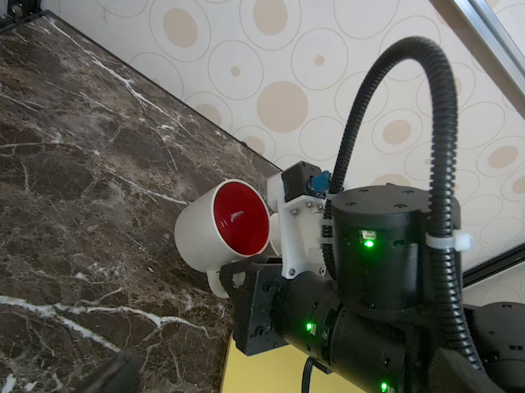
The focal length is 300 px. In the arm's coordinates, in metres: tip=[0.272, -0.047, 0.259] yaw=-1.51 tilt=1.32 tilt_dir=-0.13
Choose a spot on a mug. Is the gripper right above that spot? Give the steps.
Mug: at (228, 224)
Spot straight below the gripper: below the image
Error right in the image ≈ 0.051 m
Error up in the image ≈ 0.213 m
Image right, in the arm's axes = (cos(yaw), sin(yaw)) = (cos(-1.51), sin(-1.51)) = (0.061, -0.998)
Image up, in the arm's axes = (-sin(yaw), cos(yaw)) = (0.998, 0.061)
Move = error right × image right + error up × image up = 0.051 × (0.061, -0.998) + 0.213 × (0.998, 0.061) = (0.216, -0.038) m
New position = tip + move = (0.272, -0.047) + (0.216, -0.038) = (0.488, -0.085) m
Distance to move = √(0.216² + (-0.038)²) = 0.219 m
Lined up (within 0.02 m)? 0.219 ≥ 0.02, so no
